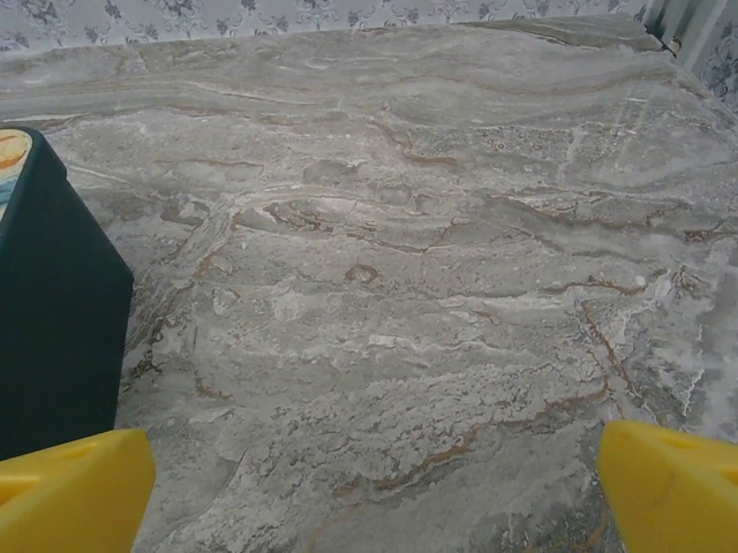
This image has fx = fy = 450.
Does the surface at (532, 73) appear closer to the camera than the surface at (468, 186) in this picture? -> No
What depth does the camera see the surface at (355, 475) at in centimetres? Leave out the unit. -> 15.2
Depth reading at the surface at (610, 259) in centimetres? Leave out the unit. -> 20.8
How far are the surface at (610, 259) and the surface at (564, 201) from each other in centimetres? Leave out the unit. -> 4.2
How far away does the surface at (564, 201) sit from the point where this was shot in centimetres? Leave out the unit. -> 23.3
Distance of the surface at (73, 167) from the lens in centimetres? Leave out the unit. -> 26.7
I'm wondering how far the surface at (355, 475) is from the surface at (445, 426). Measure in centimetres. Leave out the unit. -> 3.6
